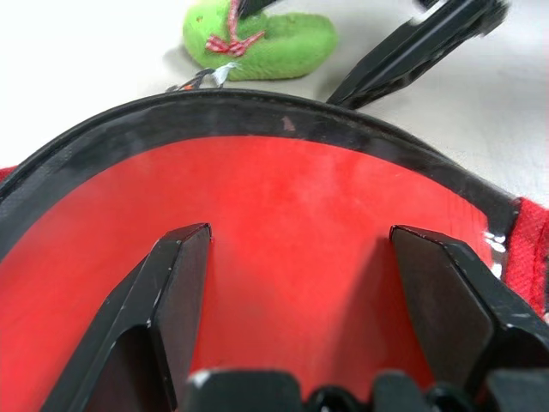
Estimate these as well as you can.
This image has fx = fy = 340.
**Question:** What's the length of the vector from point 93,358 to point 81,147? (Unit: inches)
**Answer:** approx. 3.7 in

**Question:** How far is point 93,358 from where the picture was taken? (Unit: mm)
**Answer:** approx. 54 mm

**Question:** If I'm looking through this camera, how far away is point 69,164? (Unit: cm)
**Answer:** approx. 12.1 cm

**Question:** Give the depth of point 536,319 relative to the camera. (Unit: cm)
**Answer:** approx. 5.9 cm

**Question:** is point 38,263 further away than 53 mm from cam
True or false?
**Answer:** true

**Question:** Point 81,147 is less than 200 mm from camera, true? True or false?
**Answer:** true

